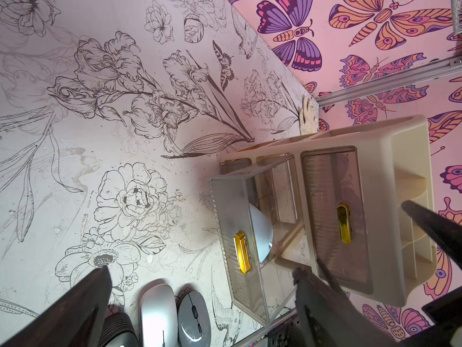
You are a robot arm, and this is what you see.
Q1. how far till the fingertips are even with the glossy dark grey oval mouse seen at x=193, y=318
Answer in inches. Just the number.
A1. 4.5

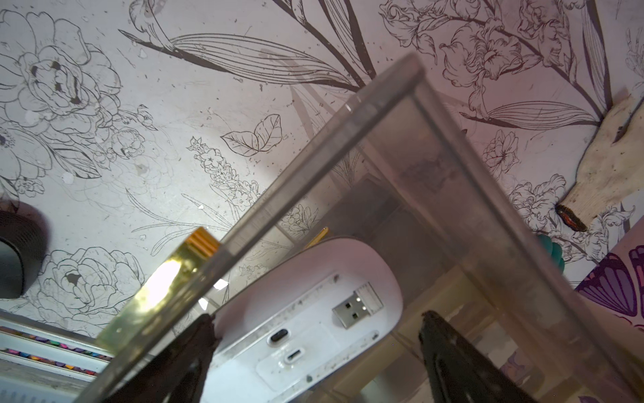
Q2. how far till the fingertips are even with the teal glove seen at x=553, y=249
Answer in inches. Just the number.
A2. 8.4

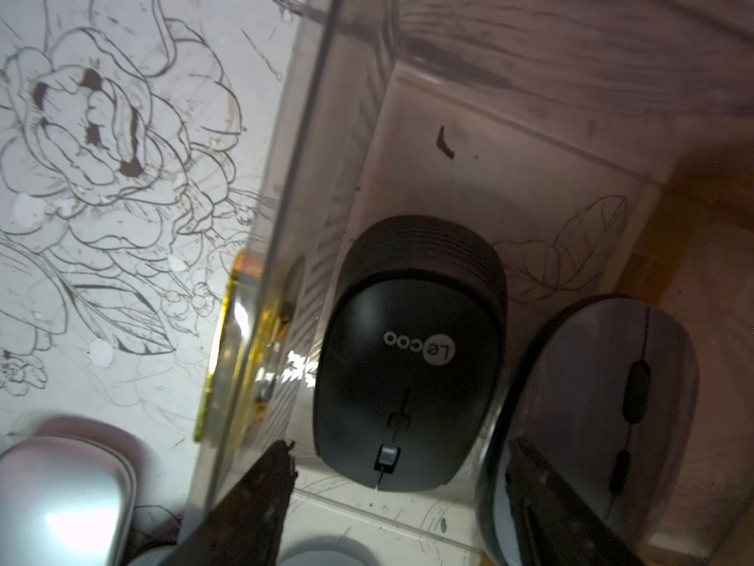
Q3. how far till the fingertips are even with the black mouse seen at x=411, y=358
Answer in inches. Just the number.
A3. 0.5

